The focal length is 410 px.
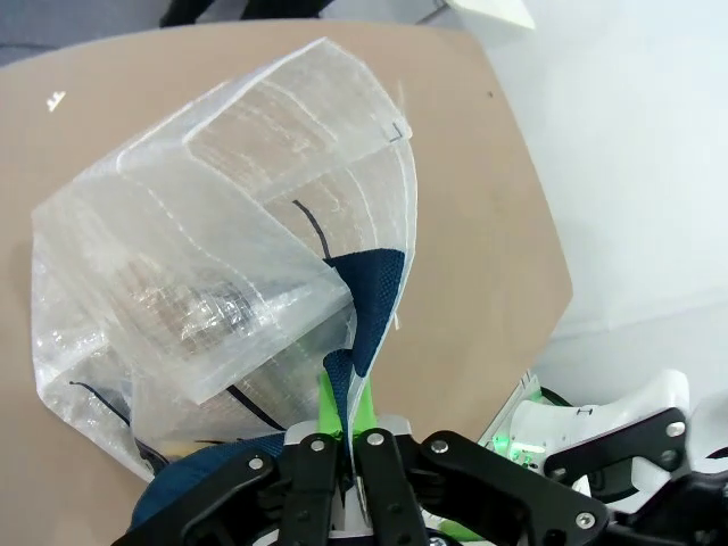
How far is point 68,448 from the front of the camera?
229mm

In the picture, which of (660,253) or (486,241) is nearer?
(486,241)

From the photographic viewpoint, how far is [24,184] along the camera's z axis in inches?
8.89

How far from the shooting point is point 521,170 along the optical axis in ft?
2.329

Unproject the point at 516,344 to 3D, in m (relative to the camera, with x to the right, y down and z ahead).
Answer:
(0.244, 0.103, 0.621)

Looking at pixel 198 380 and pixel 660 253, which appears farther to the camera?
pixel 660 253

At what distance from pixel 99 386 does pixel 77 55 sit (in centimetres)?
27.2

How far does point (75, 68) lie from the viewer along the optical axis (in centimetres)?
25.1

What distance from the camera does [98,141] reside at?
0.267 meters

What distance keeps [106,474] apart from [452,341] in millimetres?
412

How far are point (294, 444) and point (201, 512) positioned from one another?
3.3 cm

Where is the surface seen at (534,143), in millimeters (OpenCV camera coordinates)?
(574, -456, 1259)

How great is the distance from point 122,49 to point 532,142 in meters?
1.285

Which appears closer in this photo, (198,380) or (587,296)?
(198,380)

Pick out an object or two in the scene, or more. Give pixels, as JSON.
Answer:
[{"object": "bag", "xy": [229, 262]}]

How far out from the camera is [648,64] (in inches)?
34.48

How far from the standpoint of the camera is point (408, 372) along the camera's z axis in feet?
1.491

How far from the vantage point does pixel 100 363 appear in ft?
0.822
